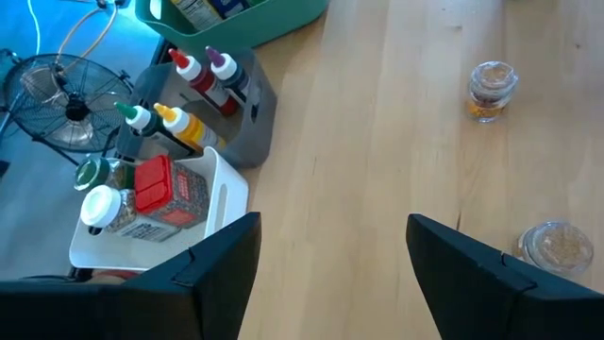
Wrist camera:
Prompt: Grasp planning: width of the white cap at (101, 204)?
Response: 39 millimeters

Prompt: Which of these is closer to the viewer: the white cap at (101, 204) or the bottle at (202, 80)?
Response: The white cap

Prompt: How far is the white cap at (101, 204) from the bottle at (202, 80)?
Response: 187 millimeters

